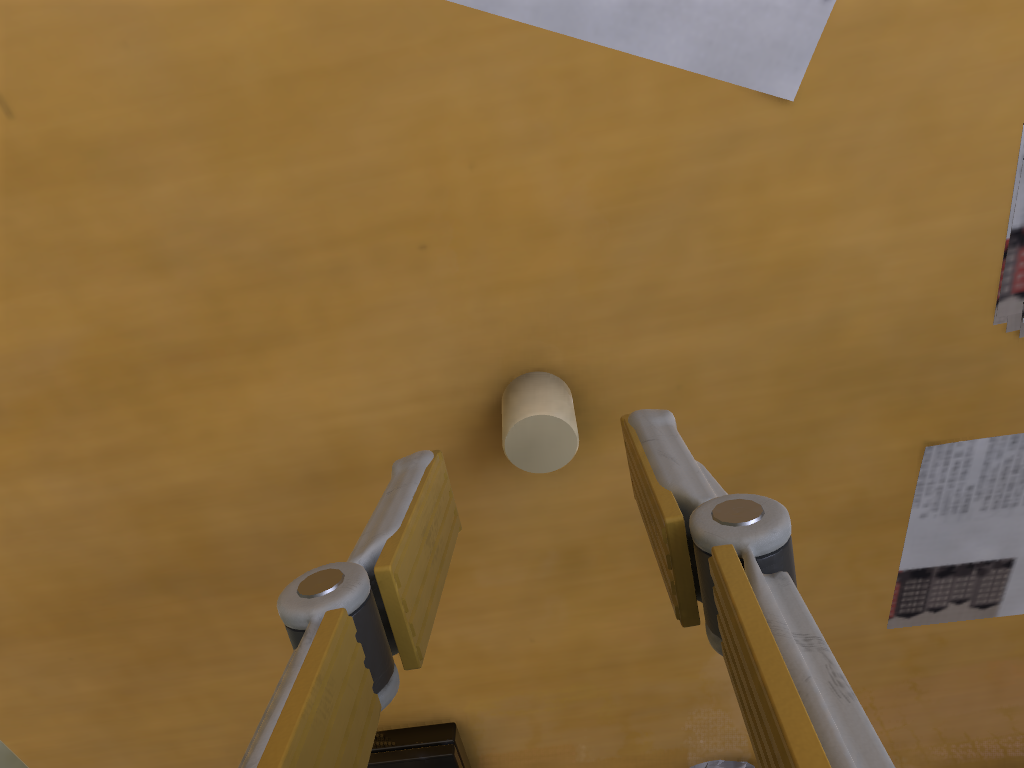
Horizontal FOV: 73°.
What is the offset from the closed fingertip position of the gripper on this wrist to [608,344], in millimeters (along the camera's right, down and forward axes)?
(27, -43, 68)

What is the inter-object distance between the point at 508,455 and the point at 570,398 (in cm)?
3.0

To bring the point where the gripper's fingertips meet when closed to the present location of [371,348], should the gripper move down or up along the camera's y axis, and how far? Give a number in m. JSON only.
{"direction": "up", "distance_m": 0.041}

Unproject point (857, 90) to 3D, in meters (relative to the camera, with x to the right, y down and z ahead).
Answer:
(0.098, -0.083, 0.196)

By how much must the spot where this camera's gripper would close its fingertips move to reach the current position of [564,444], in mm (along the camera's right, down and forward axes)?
(11, -10, 57)

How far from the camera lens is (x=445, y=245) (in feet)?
0.715

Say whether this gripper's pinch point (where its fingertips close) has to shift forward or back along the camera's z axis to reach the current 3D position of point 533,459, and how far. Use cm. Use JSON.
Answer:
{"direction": "forward", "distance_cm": 6.0}

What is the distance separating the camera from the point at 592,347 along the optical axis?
0.781 feet

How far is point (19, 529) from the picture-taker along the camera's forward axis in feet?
0.907

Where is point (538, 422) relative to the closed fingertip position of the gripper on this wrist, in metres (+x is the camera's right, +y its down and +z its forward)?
(0.002, -0.017, 0.053)

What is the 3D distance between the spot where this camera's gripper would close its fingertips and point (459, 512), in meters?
0.112

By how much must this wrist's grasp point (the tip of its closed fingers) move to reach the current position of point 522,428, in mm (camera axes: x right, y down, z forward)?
(-3, -15, 54)

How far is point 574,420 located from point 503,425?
0.024 meters

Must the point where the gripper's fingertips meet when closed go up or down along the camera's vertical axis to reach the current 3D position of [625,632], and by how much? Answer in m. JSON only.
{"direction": "down", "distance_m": 0.084}

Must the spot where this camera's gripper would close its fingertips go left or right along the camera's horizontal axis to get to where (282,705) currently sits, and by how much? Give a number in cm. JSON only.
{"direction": "left", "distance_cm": 4.0}

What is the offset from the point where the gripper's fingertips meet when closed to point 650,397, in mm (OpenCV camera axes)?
(43, -25, 79)

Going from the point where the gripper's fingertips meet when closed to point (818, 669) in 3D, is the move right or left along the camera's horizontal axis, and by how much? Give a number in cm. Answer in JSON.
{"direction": "right", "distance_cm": 3.5}

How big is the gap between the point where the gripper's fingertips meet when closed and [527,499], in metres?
0.105

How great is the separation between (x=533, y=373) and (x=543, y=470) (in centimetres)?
3.4

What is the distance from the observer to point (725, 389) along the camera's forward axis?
24.8 centimetres
